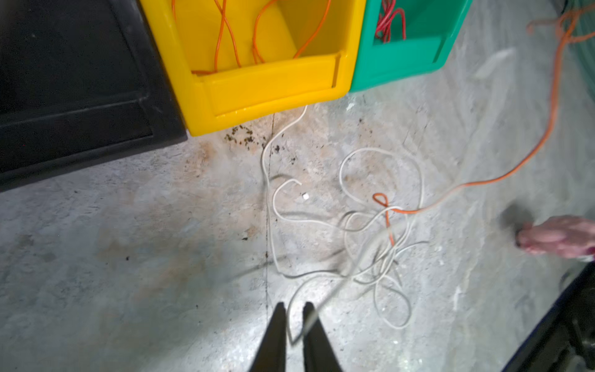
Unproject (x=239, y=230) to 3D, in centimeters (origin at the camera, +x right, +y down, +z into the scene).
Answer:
(-3.8, 2.6, 14.9)

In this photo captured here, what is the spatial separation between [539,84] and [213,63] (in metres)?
0.482

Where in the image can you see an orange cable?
(482,183)

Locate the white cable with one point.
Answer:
[379,257]

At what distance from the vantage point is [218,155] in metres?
0.152

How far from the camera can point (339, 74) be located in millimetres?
148

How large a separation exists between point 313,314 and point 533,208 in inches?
14.19

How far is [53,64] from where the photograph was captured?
8.3 centimetres

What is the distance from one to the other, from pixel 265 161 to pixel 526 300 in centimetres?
33.0

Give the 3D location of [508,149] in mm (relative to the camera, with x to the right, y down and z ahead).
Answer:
(283, -52, 274)

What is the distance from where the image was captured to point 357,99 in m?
0.203

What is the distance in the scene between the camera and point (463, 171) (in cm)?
23.8

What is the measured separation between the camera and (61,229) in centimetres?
11.8

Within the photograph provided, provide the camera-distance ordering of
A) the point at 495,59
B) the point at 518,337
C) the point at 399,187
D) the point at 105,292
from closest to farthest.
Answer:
the point at 105,292, the point at 399,187, the point at 518,337, the point at 495,59

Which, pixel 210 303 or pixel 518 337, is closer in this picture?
pixel 210 303

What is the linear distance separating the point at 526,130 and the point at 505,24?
160mm

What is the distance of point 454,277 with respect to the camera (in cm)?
20.9

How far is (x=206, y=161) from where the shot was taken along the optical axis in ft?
0.489

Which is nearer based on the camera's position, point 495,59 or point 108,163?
point 108,163
